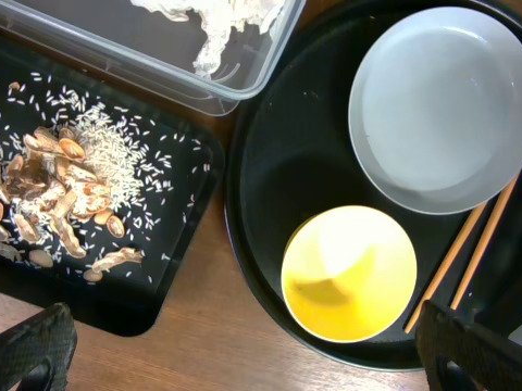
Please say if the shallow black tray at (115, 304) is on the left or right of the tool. left
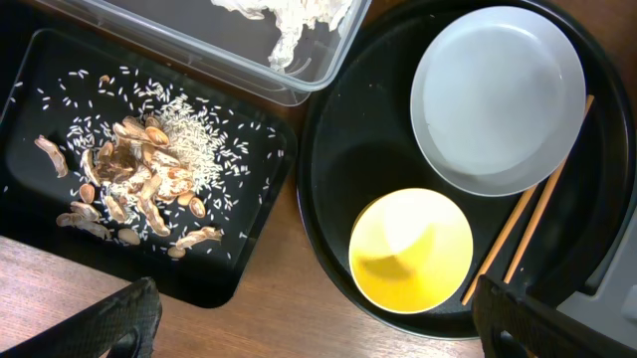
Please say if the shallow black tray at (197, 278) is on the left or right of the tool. left
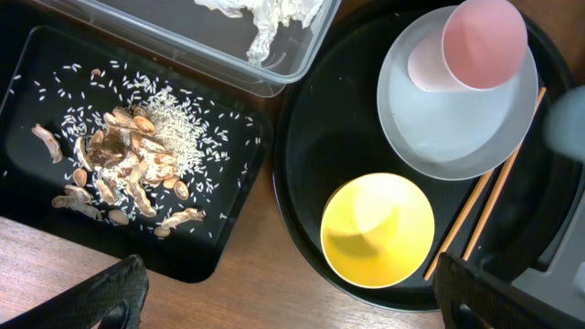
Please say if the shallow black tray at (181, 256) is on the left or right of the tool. left
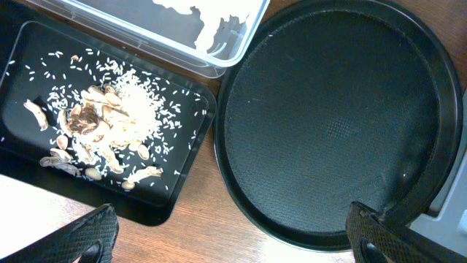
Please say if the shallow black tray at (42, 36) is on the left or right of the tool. left
